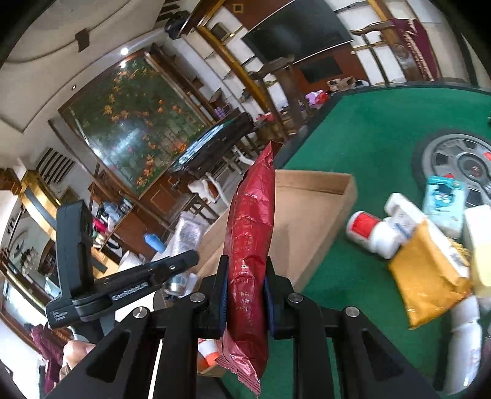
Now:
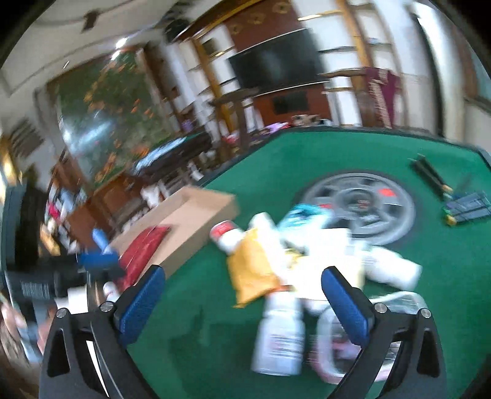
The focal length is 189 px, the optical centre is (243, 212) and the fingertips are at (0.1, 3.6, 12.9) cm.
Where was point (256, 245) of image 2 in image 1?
[431, 242]
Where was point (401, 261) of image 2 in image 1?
out of view
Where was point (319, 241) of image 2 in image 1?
[482, 225]
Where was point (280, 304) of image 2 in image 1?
[472, 313]
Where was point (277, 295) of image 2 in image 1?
[467, 302]
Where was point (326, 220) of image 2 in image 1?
[464, 195]
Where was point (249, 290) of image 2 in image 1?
[427, 304]
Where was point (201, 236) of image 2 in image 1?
[332, 236]
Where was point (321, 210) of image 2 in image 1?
[456, 182]
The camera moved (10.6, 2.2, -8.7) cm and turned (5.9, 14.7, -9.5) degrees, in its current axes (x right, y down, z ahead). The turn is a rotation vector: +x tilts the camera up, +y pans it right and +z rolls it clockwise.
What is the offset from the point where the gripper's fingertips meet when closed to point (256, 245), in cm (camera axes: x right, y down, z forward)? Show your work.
In image 1: (431, 242)
Lens distortion: too large to triangulate
Depth by eye ≈ 21.9 cm
Right of the camera ≈ 1.5 cm
Down from the camera ≈ 4.0 cm
From the fingertips = (right, down, depth) - fingertips = (1.5, 4.0, 21.9) - (0.1, 3.6, 12.9) = (1.4, 0.4, 9.0) cm
Between the fingers? no
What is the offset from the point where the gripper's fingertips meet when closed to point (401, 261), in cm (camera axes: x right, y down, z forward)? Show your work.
In image 1: out of view, so can't triangulate
Depth by eye ≈ 13.1 cm
Right of the camera ≈ 15.5 cm
Down from the camera ≈ 4.9 cm
From the fingertips = (right, down, depth) - fingertips = (15.5, 4.9, 13.1) - (0.1, 3.6, 12.9) = (15.4, 1.3, 0.2) cm
Between the fingers? no
